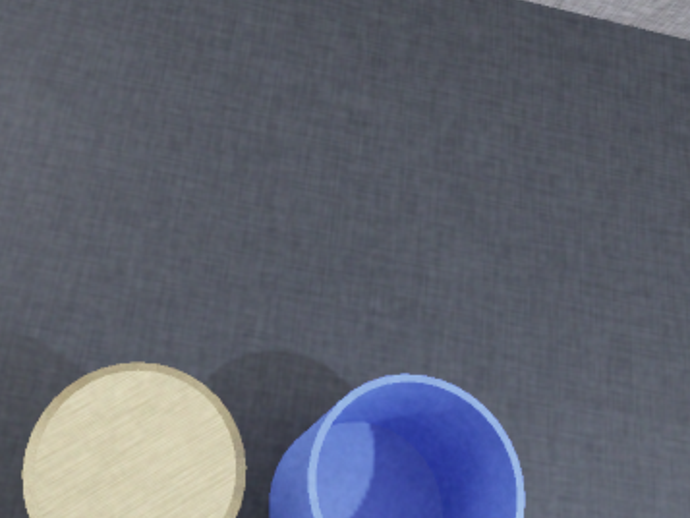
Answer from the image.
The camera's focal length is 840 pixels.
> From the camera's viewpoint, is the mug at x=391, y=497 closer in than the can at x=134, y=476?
No
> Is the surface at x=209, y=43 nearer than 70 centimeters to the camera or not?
Yes
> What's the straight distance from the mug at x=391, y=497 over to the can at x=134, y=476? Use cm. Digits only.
16.2
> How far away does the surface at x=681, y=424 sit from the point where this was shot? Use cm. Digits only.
45.8
